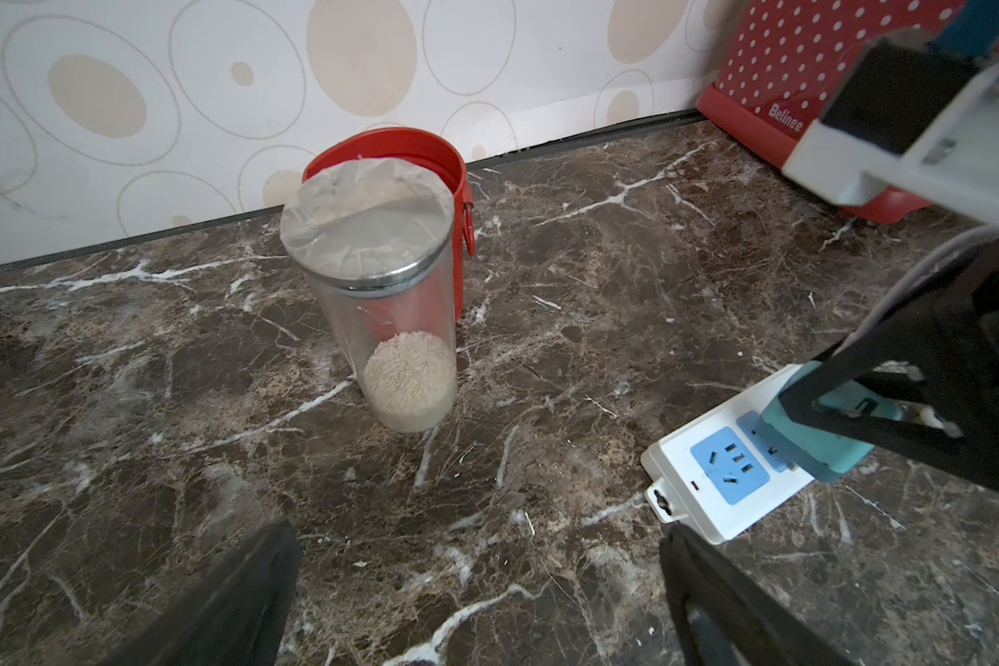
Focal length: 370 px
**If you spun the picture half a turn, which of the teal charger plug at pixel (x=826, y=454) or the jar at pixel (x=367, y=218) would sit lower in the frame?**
The jar

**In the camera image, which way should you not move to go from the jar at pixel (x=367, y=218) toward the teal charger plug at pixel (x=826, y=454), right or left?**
Left

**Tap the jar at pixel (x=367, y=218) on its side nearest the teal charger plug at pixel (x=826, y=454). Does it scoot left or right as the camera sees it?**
Left

